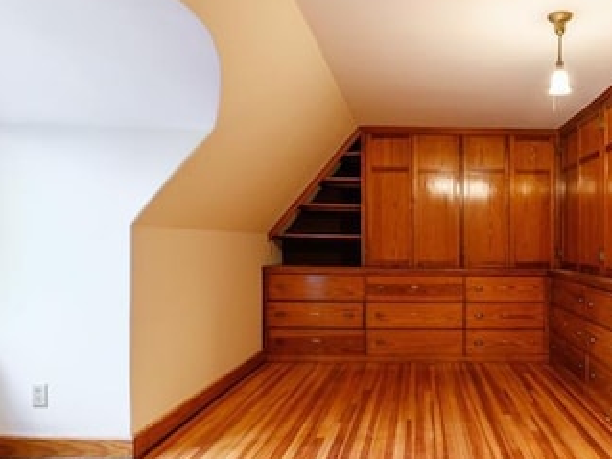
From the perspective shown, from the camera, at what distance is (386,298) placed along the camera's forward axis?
4.70 metres

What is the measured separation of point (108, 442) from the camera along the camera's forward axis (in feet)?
9.68

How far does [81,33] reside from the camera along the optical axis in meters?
2.39

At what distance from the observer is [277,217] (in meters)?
5.03

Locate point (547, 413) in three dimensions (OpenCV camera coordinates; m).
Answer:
(1.60, 1.23, 3.07)

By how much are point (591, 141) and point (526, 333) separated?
187 cm

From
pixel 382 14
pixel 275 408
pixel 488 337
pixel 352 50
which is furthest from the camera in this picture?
pixel 488 337

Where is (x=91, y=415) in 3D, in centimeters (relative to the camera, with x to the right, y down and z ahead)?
(-106, 97, 299)

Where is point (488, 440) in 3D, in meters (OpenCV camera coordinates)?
(1.05, 1.21, 2.74)

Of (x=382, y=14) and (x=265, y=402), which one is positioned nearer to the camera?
(x=382, y=14)

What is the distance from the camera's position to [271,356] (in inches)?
195

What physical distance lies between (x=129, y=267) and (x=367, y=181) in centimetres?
253

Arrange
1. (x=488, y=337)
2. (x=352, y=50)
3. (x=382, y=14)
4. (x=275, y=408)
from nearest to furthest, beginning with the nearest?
(x=382, y=14), (x=352, y=50), (x=275, y=408), (x=488, y=337)

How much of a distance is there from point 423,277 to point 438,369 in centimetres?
84

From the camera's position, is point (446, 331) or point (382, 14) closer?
point (382, 14)

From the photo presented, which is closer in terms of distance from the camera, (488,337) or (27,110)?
(27,110)

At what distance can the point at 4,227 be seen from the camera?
10.2ft

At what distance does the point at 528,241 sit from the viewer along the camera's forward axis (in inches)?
179

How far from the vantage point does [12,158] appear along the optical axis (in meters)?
3.08

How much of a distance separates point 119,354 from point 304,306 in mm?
2162

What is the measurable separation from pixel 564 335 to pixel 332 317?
6.93 ft

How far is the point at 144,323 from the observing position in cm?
310

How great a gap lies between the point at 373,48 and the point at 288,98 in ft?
2.02
